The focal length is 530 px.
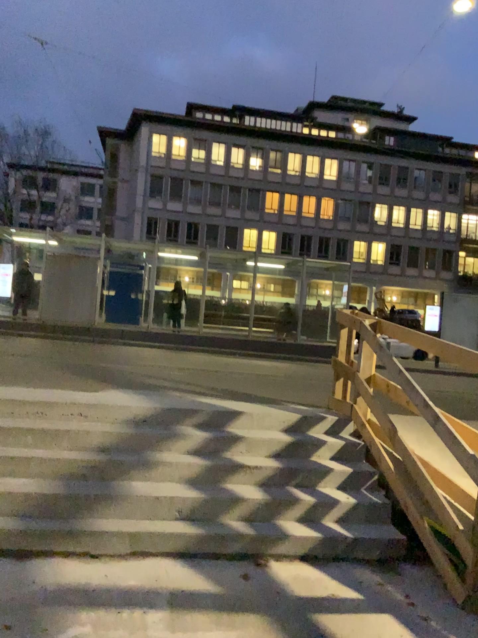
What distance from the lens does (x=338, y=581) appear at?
342cm

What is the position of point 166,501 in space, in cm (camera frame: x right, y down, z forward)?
(-53, 141, 395)

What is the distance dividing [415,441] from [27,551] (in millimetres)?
2912

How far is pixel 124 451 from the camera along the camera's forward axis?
170 inches

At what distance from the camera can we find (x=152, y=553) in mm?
3514

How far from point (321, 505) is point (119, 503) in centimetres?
155

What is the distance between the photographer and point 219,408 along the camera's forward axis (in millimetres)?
4953

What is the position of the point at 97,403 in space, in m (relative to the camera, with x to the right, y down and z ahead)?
(-1.27, 0.82, 4.75)

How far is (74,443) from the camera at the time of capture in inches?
170

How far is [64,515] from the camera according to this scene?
3.66m

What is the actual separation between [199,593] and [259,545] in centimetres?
67

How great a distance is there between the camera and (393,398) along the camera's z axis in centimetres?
446

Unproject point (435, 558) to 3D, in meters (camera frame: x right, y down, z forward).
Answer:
(1.30, 1.62, 3.48)

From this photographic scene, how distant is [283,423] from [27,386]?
2.42m

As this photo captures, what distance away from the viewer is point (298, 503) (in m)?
4.13

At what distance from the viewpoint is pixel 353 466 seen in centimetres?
456
